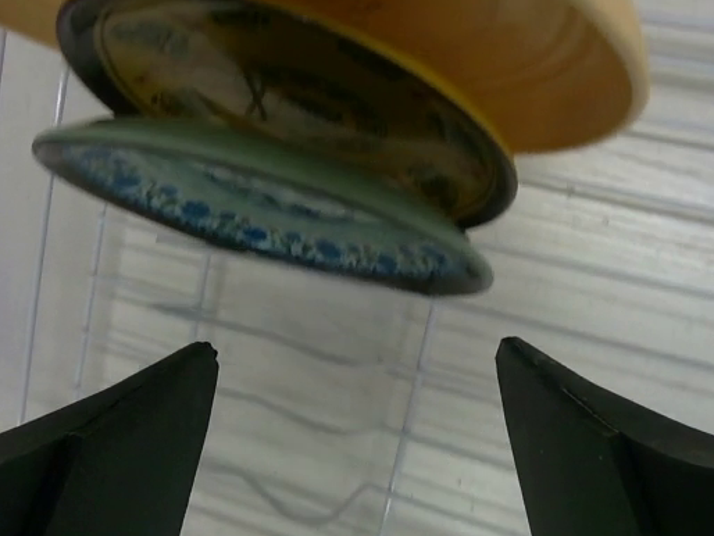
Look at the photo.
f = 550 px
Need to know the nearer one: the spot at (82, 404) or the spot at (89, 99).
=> spot at (82, 404)
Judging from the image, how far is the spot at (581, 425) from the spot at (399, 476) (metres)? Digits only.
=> 0.196
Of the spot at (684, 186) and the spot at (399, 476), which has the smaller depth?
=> spot at (684, 186)
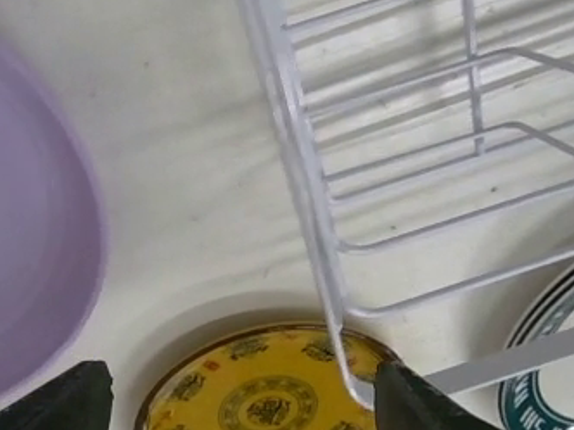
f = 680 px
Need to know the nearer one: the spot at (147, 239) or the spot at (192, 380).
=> spot at (147, 239)
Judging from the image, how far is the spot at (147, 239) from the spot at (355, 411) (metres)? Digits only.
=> 0.164
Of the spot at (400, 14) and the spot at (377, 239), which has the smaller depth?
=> spot at (400, 14)
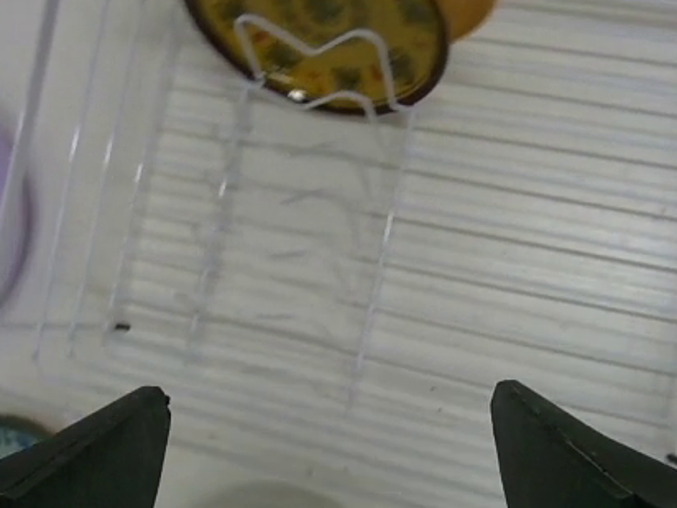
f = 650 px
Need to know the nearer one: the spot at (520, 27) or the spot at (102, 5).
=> spot at (520, 27)
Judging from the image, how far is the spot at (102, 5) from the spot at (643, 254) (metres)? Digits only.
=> 0.400
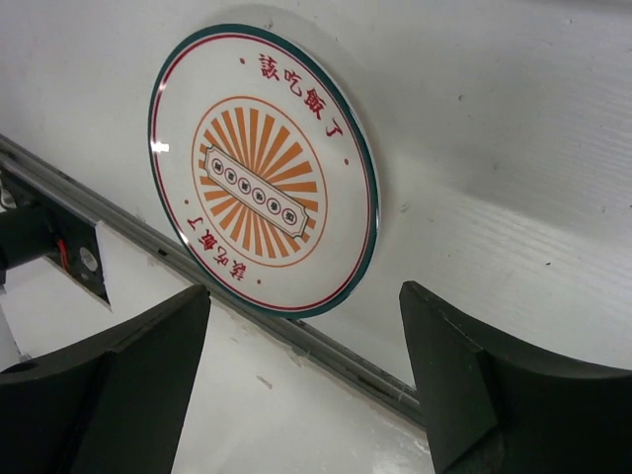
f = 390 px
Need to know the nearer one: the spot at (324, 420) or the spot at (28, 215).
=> spot at (324, 420)
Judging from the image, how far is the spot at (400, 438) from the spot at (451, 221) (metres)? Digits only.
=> 0.170
